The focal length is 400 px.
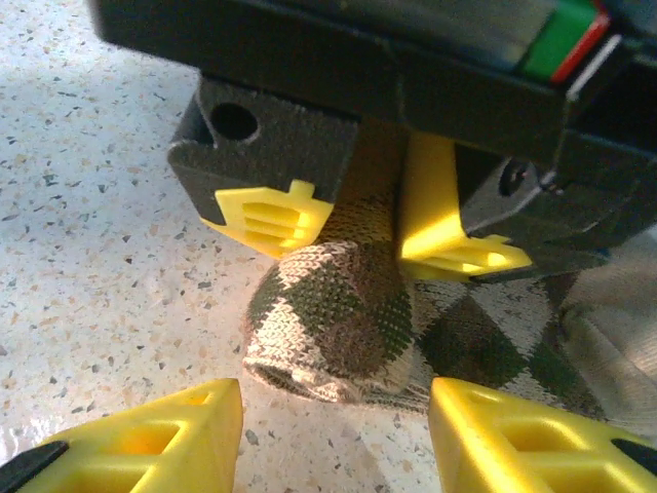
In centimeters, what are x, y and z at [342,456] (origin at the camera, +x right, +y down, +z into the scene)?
(0.3, 5.6, 10.8)

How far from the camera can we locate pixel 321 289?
8.6 cm

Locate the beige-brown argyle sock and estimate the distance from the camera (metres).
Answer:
[339,308], 0.085 metres

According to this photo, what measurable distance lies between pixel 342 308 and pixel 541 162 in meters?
0.05

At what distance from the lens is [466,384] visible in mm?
85

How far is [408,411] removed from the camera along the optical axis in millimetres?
114

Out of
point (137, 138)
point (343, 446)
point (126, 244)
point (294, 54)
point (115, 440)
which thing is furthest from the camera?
point (137, 138)

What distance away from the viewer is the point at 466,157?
0.214ft

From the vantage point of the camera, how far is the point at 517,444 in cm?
7.2

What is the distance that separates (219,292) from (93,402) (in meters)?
0.04

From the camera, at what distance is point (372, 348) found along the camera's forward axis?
8.6 cm

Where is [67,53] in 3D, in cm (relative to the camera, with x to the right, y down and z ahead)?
(-11.1, -8.3, 16.8)

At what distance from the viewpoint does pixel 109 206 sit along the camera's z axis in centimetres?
13.5

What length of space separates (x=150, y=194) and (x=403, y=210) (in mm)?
94

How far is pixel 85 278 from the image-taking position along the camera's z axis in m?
0.12

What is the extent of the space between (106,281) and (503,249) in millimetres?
113

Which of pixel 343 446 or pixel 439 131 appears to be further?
pixel 343 446

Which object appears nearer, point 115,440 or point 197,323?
point 115,440
